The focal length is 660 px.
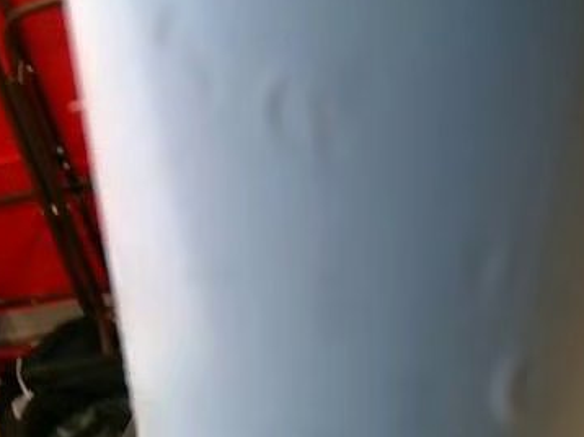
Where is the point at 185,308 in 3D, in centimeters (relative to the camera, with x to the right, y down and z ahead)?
(-1.8, 1.5, 10.9)

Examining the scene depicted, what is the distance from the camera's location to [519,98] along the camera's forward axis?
3.77 inches

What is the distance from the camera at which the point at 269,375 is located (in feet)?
0.35

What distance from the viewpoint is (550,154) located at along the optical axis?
99 mm

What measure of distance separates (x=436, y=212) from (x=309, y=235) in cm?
1.8

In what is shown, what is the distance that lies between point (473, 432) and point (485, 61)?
0.06m

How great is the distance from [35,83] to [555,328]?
36.45 inches

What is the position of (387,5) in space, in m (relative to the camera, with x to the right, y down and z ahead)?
(0.013, -0.028, 0.091)

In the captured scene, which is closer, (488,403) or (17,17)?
(488,403)

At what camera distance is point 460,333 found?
10.5 cm

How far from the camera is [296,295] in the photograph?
10.2cm

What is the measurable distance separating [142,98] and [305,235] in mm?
32

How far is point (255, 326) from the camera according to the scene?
104 millimetres

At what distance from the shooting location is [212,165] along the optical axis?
9.8 centimetres

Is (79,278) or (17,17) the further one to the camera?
(79,278)

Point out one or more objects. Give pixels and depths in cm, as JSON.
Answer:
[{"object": "pale handle", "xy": [345, 199], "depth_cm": 9.7}]

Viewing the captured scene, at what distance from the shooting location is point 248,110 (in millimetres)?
95

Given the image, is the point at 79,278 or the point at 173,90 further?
the point at 79,278
